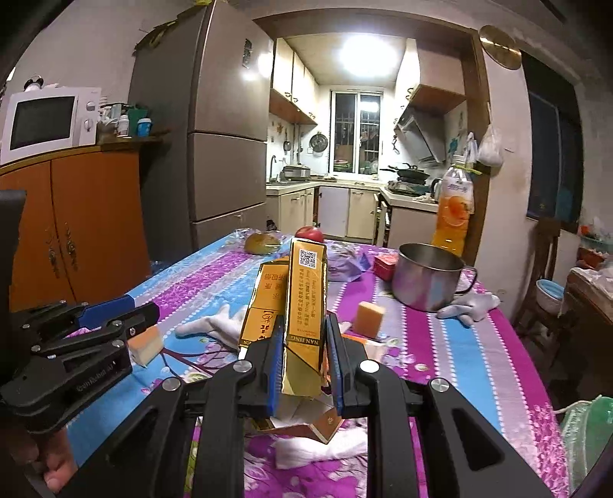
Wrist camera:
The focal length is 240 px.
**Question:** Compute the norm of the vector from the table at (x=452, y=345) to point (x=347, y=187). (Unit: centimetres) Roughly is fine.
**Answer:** ~280cm

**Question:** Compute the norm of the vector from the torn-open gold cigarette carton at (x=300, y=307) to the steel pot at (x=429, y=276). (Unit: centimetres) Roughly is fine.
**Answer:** ~32cm

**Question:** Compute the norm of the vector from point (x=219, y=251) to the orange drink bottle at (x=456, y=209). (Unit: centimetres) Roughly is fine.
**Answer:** ~60cm

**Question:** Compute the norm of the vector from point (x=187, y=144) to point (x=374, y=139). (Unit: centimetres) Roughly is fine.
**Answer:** ~308cm

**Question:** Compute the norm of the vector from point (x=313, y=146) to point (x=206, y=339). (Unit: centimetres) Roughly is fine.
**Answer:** ~341cm

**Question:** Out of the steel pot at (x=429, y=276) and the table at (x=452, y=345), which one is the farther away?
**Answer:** The steel pot is the more distant one.

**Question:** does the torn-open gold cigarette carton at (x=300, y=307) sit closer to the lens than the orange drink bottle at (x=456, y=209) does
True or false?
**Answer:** true

